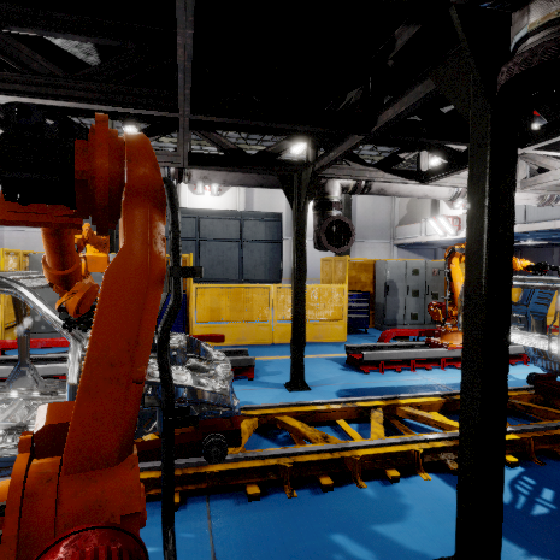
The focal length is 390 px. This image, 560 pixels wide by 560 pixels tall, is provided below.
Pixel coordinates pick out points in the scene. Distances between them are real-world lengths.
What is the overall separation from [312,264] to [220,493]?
85.8 ft

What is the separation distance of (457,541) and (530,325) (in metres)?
4.48

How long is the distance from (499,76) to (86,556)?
2.63 meters

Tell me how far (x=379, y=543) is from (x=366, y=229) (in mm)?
28585

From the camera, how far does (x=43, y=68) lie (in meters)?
3.44

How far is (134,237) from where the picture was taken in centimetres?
125

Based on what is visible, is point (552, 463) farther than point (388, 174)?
No

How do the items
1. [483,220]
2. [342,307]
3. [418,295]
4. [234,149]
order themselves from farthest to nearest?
[418,295] > [342,307] > [234,149] > [483,220]

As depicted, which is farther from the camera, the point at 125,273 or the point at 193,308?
the point at 193,308

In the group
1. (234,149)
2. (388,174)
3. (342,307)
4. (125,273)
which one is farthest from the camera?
(342,307)

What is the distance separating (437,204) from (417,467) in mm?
30921

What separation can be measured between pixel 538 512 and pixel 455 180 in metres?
5.27

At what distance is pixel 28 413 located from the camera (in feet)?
13.2

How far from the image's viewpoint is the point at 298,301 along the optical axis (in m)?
6.04

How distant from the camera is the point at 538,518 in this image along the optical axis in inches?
120

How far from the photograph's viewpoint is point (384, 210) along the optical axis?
3037 centimetres

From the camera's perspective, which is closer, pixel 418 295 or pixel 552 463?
pixel 552 463

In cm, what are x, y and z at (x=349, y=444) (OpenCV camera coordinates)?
(66, 157, 366)

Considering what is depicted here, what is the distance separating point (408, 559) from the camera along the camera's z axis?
101 inches

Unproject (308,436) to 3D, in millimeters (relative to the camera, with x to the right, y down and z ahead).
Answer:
(308, 1675, 4112)

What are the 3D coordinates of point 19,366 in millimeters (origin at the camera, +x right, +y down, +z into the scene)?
(-2890, 964, 4233)

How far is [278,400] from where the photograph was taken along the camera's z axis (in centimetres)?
559

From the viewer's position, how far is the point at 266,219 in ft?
59.9
